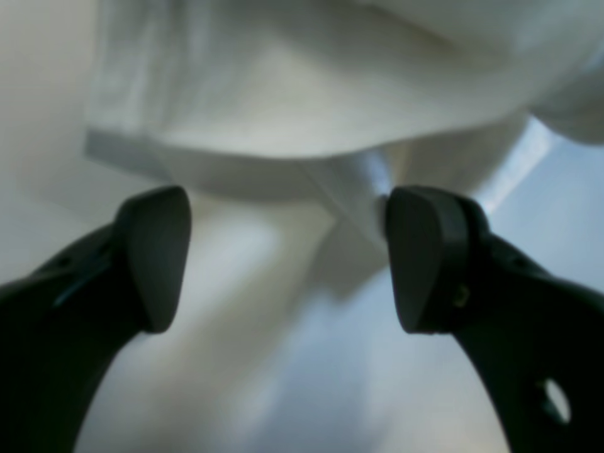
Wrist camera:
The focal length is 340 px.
- lens-to-point (252,411) distance (meters): 0.130
- lens-to-point (72,173) distance (meters): 0.105
- lens-to-point (128,268) distance (meters): 0.073
